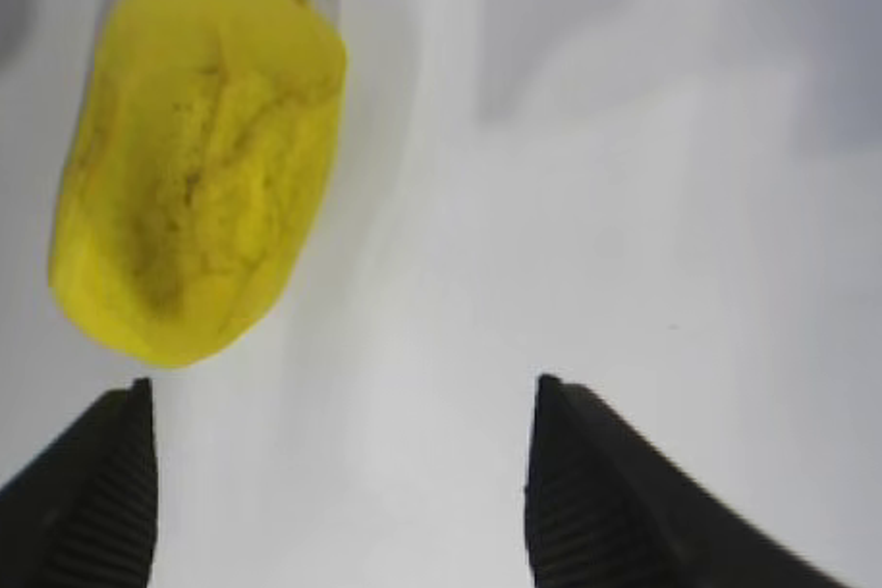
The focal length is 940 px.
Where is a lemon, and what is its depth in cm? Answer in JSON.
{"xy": [201, 184], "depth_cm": 13.5}
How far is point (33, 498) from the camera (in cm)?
8.9
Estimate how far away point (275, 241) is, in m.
0.14
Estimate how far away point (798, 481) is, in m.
0.18
